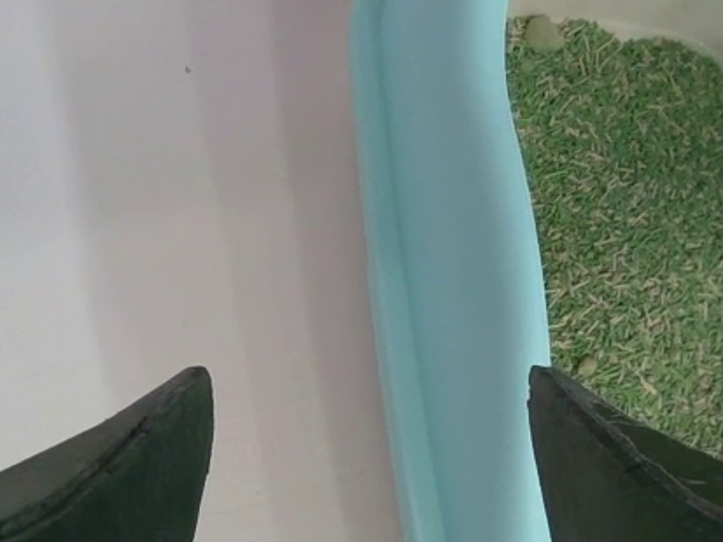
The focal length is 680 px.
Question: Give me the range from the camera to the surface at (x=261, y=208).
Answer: Relative to the camera, the surface at (x=261, y=208) sits at a depth of 14.8 inches.

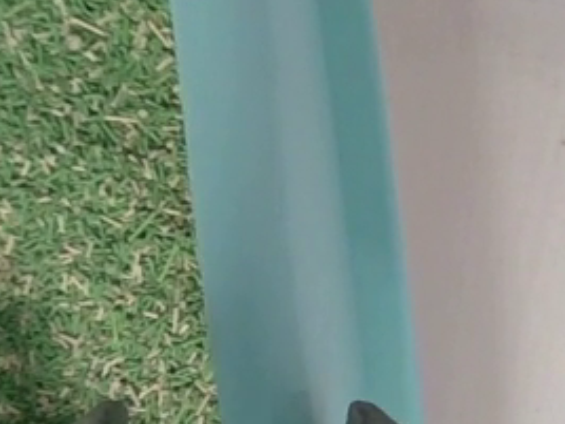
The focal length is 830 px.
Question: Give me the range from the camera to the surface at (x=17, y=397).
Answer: Relative to the camera, the surface at (x=17, y=397) sits at a depth of 11.6 inches.

